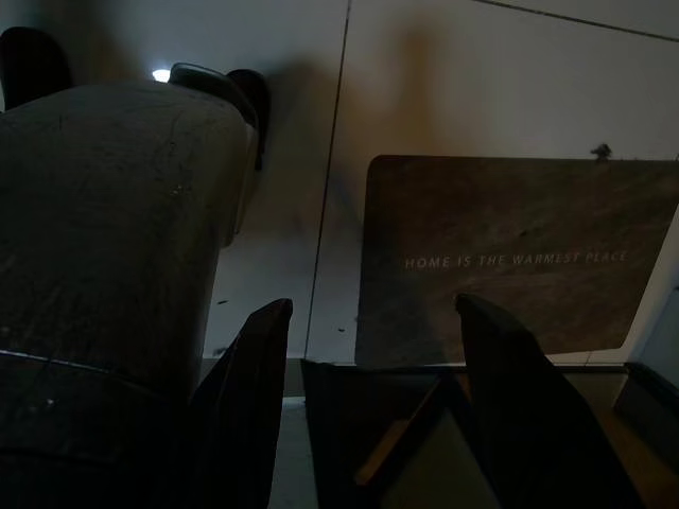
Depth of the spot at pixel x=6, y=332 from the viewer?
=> ~7.0 cm
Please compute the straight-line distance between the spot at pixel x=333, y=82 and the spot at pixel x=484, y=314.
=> ~51.8 cm
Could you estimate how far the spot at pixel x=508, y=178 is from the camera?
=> ~64.6 cm
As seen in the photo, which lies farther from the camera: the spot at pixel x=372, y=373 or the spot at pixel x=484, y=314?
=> the spot at pixel x=372, y=373
